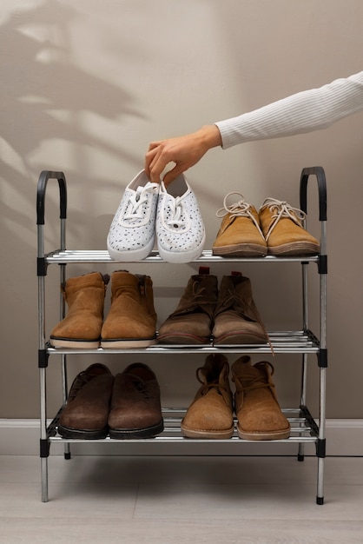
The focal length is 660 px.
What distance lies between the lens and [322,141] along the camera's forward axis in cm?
205

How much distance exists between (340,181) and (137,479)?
3.61ft

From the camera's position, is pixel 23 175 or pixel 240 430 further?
pixel 23 175

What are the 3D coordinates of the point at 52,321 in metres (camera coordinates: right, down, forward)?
(-0.42, 0.16, 2.11)

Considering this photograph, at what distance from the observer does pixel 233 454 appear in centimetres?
210

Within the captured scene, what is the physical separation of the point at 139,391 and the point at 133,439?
0.53 feet

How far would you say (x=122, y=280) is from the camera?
1880 millimetres

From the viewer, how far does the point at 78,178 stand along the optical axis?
208 cm

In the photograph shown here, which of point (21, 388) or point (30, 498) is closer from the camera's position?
point (30, 498)

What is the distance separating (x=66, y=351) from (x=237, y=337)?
448mm

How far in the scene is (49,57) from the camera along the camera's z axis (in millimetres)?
2037

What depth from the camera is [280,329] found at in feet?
6.88

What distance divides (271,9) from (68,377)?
4.33 ft

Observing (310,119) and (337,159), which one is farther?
(337,159)

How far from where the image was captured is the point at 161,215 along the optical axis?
1.64 meters

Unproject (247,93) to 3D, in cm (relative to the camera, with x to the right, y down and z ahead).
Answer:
(21, -55, 204)

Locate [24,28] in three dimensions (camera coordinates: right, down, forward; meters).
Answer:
(-0.48, -0.75, 2.03)

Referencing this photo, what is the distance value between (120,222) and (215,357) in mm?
538

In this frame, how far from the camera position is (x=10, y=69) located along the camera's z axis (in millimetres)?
2039

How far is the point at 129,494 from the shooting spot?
1804 mm

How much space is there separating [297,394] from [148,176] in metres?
0.87
